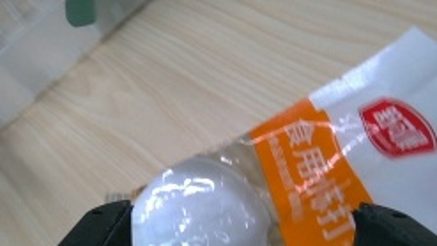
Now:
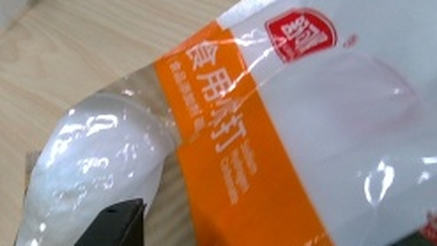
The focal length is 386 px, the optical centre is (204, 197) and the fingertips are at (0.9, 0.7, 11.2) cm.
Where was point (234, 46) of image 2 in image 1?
[328, 128]
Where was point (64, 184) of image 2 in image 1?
[160, 241]
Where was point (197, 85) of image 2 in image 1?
[292, 161]
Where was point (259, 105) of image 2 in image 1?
[366, 198]
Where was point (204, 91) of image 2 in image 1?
[298, 167]
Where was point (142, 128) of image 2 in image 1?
[238, 195]
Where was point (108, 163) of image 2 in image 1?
[203, 225]
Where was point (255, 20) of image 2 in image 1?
[348, 104]
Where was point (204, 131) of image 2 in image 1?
[308, 213]
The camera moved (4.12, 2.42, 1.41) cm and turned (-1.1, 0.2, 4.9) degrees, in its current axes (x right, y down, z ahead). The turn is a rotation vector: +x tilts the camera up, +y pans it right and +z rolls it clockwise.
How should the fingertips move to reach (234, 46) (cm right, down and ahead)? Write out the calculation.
Match in image 1: (328, 128)
Lens distortion: small
With the camera's turn undone = (328, 128) rotated by (1.1, -0.2, -4.9) degrees = (320, 110)
Shift in x = 320 - 234 = 86 px
Pixels from centre = 320 - 204 = 116 px
Depth = (focal length * move right - pixels from centre * move ahead) / shift = (386 * 4.12 - 116 * 1.41) / 86 = (1590.32 - 163.56) / 86 = 1426.76 / 86 = 16.6 cm
Right of the camera = (x - centre x) * depth / focal length = (234 - 204) * 16.6 / 386 = 1.3 cm
Down from the camera = (y - centre y) * depth / focal length = (46 - 197) * 16.6 / 386 = -6.5 cm
From the fingertips = (right, down, depth) - fingertips = (1.3, -6.5, 16.6) - (0.9, 0.7, 11.2) = (0.4, -7.2, 5.4) cm
Between the fingers? no
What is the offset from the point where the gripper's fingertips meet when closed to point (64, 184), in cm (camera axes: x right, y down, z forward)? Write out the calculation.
Match in image 1: (160, 241)
Lens distortion: small
With the camera's turn undone = (160, 241) rotated by (1.1, -0.2, -4.9) degrees = (162, 237)
Shift in x = 162 - 64 = 98 px
Pixels from centre = 162 - 204 = -42 px
Depth = (focal length * move right - pixels from centre * move ahead) / shift = (386 * 4.12 - (-42) * 1.41) / 98 = (1590.32 - (-59.22)) / 98 = 1649.54 / 98 = 16.8 cm
Right of the camera = (x - centre x) * depth / focal length = (64 - 204) * 16.8 / 386 = -6.1 cm
Down from the camera = (y - centre y) * depth / focal length = (184 - 197) * 16.8 / 386 = -0.6 cm
From the fingertips = (right, down, depth) - fingertips = (-6.1, -0.6, 16.8) - (0.9, 0.7, 11.2) = (-7.0, -1.3, 5.6) cm
Between the fingers? no
